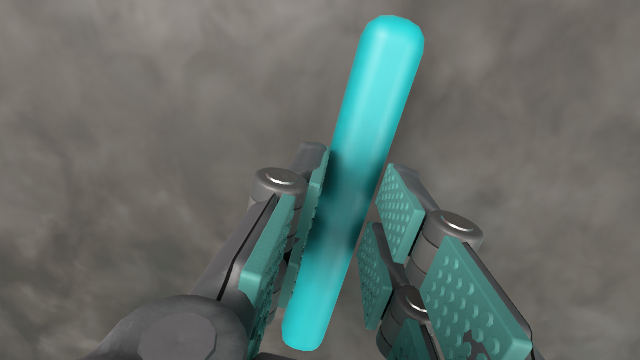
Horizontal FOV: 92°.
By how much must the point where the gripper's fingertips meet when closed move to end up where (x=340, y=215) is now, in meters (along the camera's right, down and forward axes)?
(-0.001, -0.001, 0.015)

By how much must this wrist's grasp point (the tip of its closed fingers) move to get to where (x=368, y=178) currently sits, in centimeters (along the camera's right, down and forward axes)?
(1.1, -1.8, 0.8)

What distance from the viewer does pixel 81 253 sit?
0.228 metres

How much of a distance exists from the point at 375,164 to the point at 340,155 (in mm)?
16

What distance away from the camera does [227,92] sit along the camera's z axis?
0.180 metres

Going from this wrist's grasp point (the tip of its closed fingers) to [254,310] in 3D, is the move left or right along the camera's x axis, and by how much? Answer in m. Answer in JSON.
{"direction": "left", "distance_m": 0.021}

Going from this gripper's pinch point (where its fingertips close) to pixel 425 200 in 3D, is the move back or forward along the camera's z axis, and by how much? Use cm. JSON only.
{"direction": "back", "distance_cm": 2.6}

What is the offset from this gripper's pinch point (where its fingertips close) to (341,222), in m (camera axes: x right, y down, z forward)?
(0.000, 0.002, 0.016)

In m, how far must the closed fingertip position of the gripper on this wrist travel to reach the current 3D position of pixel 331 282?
0.045

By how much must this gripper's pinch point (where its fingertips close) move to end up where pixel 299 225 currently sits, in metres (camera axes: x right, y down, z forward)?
(-0.017, -0.003, -0.030)

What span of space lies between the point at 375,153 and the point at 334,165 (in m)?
0.019

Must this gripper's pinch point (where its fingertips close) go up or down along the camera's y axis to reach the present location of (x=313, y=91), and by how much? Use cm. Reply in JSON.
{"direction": "up", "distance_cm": 6.8}

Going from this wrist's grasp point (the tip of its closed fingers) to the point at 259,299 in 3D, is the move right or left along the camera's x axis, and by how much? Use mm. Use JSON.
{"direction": "left", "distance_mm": 21}

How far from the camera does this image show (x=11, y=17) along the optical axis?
0.568 ft

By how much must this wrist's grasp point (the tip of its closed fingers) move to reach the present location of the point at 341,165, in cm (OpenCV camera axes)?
(-0.1, -2.4, 0.7)

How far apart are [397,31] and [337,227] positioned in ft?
0.280

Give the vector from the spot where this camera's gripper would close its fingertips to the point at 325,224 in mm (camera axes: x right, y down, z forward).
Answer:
(-7, 3, 18)

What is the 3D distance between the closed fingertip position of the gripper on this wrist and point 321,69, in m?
0.091

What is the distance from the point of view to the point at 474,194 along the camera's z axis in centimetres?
19.2

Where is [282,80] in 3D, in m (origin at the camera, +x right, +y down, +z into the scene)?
(-0.021, -0.056, 0.175)
